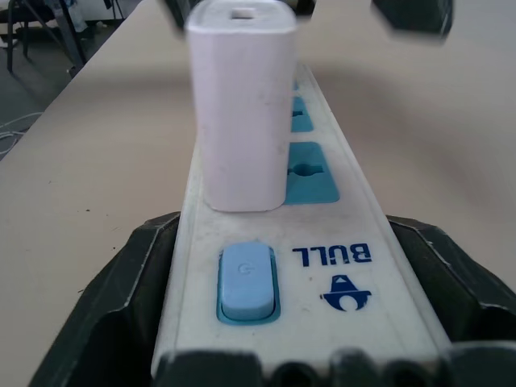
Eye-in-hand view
Input: A lid slides in horizontally and hides the blue switch only after hiding the power strip. From which side of the image does it enter: right or left?
A) right B) left
Output: A)
Input: Shifting my gaze from the power strip to the blue switch in this shot, do my eyes move left or right?
A) left B) right
Output: A)
